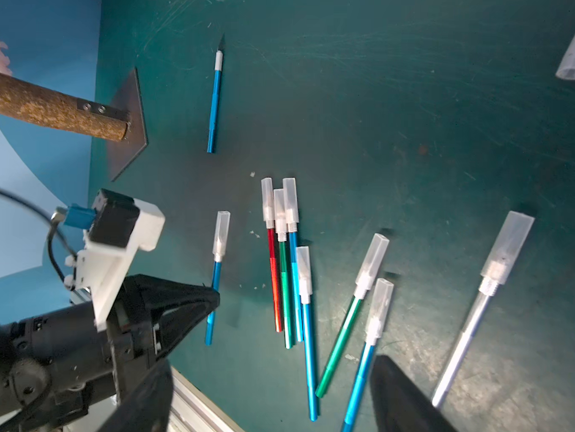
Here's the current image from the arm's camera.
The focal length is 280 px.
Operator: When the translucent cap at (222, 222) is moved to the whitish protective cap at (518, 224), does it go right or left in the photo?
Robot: right
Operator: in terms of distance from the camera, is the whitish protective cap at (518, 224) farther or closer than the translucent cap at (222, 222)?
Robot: closer
